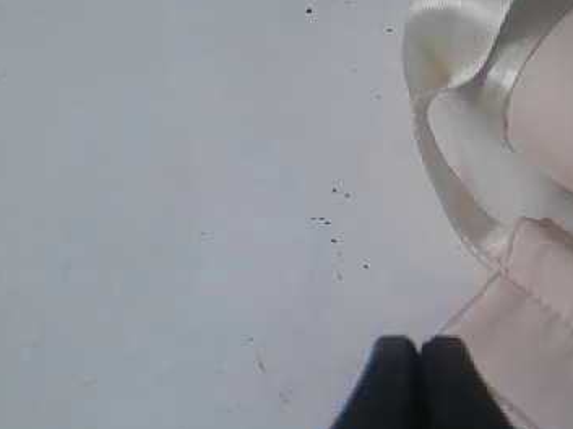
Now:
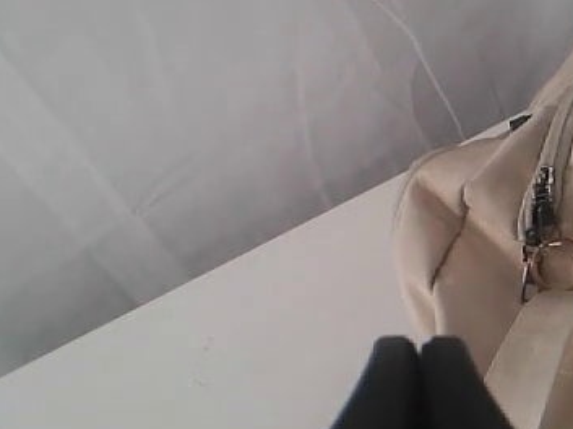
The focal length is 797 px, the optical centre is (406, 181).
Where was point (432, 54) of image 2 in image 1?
out of view
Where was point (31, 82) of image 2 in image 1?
out of view
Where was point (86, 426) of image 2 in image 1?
out of view
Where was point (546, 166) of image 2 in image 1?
out of view
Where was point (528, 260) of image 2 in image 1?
out of view
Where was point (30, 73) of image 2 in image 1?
out of view
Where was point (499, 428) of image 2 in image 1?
on the gripper
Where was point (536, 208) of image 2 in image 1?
out of view
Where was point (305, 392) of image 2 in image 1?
out of view
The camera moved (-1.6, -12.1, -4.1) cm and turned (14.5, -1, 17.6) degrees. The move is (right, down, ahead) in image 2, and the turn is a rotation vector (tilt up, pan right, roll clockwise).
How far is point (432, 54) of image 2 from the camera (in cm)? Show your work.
In image 1: out of view, so can't triangulate
Depth by eye ≈ 73.0 cm
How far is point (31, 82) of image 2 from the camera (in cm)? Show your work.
In image 1: out of view, so can't triangulate
Depth by eye ≈ 65.3 cm
